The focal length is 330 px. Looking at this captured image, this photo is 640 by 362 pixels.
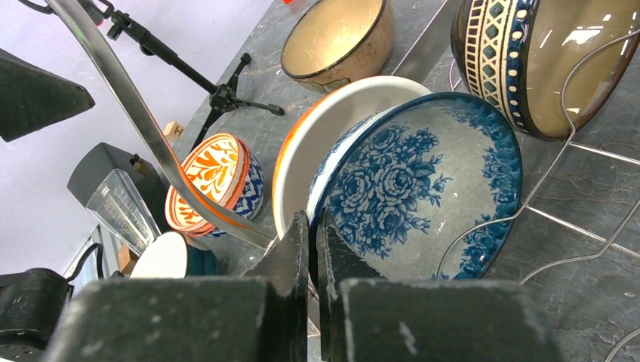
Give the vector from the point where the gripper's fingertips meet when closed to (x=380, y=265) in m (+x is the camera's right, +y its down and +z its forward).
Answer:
(0.036, 0.030, 0.033)

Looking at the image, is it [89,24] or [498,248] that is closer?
[89,24]

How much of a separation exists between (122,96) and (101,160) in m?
0.421

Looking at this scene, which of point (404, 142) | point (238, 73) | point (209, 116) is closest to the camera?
point (404, 142)

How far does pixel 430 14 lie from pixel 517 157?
0.251m

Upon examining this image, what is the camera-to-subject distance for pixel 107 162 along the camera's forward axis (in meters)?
0.486

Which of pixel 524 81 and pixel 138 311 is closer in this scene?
pixel 138 311

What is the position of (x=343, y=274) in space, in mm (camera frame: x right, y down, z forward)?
(6, 22, 79)

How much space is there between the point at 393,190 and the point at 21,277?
41.9cm

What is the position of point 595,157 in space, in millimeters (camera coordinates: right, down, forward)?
(172, -15, 201)

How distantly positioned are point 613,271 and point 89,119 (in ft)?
2.355

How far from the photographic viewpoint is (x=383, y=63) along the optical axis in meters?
0.331

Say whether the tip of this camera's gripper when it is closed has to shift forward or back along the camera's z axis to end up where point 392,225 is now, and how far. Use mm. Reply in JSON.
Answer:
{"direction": "forward", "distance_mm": 36}

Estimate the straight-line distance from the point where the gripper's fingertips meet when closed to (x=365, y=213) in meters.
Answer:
0.038

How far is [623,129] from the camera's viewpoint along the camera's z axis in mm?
199

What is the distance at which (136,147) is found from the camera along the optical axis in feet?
2.110

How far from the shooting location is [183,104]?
2.183ft

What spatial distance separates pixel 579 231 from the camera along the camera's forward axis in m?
0.187

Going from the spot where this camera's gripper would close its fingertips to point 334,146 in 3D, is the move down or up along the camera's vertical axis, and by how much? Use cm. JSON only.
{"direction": "up", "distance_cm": 3.2}

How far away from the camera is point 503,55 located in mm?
132

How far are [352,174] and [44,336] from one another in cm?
39.0

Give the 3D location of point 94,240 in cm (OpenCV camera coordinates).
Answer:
(-45.1, 11.7, 65.3)

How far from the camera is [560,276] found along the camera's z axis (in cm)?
18.6

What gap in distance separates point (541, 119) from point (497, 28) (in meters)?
0.055

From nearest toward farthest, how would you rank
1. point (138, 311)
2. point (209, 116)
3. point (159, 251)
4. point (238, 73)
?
point (138, 311), point (159, 251), point (209, 116), point (238, 73)

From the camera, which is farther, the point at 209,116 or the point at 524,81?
the point at 209,116

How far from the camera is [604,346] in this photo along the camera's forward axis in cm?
16.3
